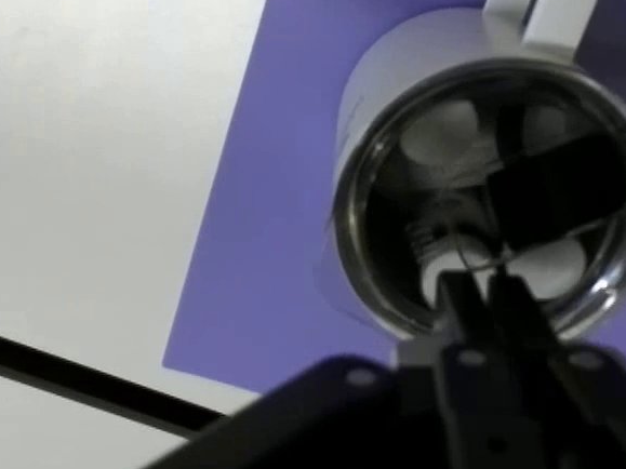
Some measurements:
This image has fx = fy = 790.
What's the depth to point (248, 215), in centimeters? About 32cm
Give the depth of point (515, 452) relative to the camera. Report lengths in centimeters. About 10cm
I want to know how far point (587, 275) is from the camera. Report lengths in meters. About 0.21m
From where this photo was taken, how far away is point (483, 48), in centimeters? About 20cm
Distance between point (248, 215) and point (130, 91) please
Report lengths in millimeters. About 65mm
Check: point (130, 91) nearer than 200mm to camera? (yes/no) No
